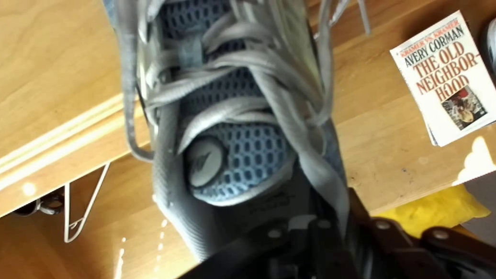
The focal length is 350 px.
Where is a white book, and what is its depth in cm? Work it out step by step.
Location: (437, 58)
Edges: (424, 30), (471, 131)
Apparent size = √((471 - 424)² + (131 - 30)²) = 111 px
Physical size ≈ 17.5 cm
Depth = focal length × physical size / apparent size = 350 × 17.5 / 111 = 55.2 cm
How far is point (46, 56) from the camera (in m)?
0.219
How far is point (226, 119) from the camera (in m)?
0.132
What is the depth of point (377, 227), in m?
0.126
